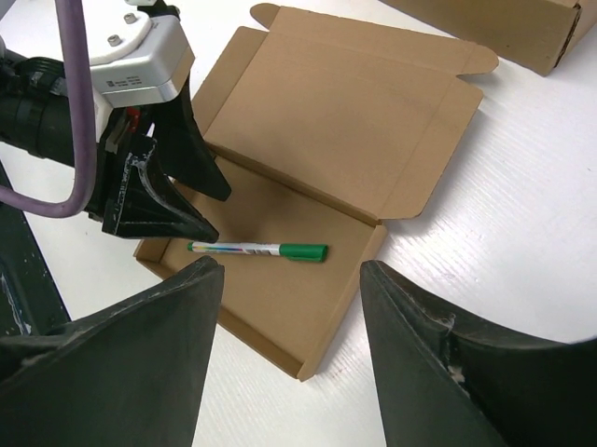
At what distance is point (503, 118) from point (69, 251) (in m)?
0.476

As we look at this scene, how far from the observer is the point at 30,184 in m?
0.498

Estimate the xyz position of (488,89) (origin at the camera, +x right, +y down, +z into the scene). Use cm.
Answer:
(15.4, -10.5, 29.0)

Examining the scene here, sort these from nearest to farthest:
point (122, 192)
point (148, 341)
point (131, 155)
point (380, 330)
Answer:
point (148, 341), point (380, 330), point (131, 155), point (122, 192)

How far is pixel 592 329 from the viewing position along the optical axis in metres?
0.233

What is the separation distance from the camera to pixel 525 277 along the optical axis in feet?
0.829

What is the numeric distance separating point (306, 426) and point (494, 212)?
22.0 cm

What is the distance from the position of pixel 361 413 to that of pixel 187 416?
0.680ft

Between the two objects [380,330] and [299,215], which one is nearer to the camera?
[380,330]

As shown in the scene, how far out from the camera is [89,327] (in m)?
0.073

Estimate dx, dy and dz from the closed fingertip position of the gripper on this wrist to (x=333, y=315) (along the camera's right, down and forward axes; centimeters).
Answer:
(3.0, 5.2, 12.4)

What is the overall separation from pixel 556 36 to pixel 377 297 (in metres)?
0.243

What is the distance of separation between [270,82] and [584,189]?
0.264 meters

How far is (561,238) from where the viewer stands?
25.0 centimetres

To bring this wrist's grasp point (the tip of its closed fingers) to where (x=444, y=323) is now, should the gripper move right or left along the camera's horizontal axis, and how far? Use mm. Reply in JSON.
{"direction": "right", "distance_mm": 36}

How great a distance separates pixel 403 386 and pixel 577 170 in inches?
9.68

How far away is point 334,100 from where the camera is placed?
1.024 feet

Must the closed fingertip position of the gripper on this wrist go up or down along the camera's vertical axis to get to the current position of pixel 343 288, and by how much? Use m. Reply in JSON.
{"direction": "down", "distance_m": 0.036}

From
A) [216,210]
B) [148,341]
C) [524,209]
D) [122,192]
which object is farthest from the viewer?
[216,210]

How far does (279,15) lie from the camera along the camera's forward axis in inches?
14.34

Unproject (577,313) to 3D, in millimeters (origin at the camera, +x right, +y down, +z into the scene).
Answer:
(185, 61, 237)

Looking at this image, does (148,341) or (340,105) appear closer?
(148,341)

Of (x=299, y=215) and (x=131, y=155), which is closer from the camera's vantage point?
(x=131, y=155)

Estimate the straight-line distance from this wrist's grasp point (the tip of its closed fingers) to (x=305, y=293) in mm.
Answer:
167

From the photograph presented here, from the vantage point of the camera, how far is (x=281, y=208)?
337mm

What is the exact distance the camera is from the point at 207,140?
35.0 cm

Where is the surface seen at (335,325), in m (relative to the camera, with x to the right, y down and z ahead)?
(0.030, 0.080, 0.279)
